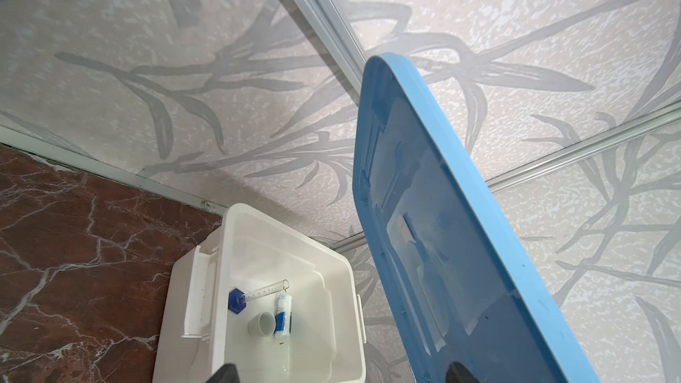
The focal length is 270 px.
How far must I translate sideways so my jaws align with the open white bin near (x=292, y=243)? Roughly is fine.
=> Around 8 centimeters to the left.
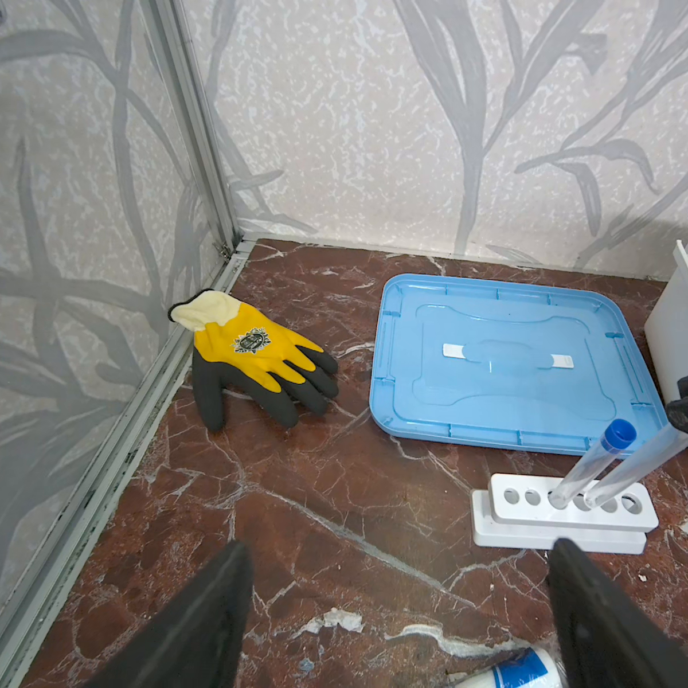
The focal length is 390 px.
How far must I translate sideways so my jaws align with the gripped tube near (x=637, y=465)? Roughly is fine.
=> Around 17 centimeters to the right.
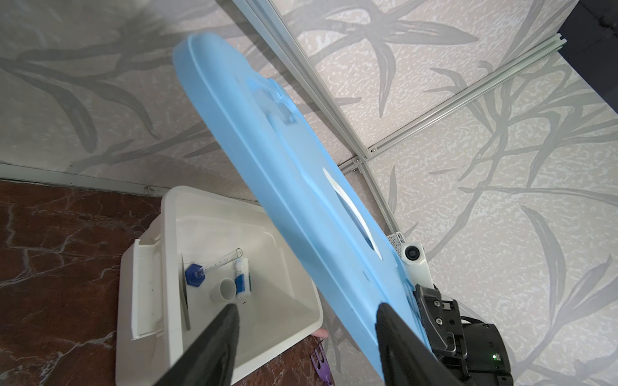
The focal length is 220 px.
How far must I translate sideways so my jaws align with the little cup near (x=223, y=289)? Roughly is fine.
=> Around 18 centimeters to the left.
